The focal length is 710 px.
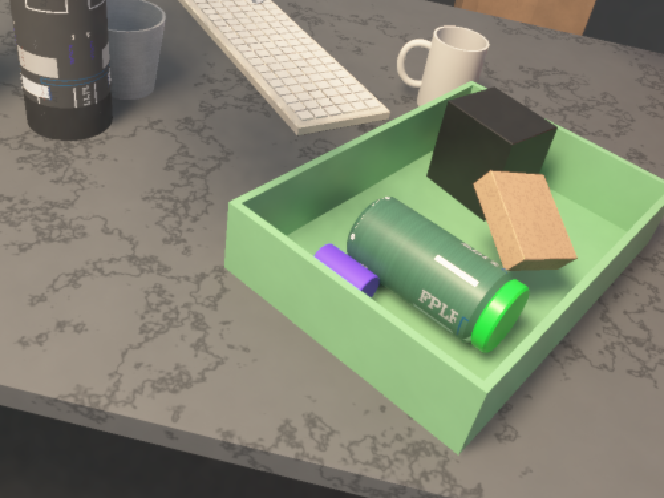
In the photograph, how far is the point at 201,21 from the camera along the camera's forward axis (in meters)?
0.984

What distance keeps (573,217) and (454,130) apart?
169mm

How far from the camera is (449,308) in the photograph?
0.575m

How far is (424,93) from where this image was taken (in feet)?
2.945

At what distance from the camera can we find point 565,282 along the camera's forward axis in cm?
69.0

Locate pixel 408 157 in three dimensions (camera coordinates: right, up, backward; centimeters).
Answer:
(8.7, 10.3, -79.2)

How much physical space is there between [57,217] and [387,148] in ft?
1.086

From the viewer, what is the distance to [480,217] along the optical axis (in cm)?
74.5

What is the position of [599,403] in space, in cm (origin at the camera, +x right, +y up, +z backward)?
(22.2, -12.7, -58.7)

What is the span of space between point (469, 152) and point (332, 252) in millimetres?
204

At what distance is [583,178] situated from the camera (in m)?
0.776

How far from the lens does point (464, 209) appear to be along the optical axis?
75.6 cm

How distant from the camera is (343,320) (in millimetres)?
554

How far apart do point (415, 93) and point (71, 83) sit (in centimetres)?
44.2
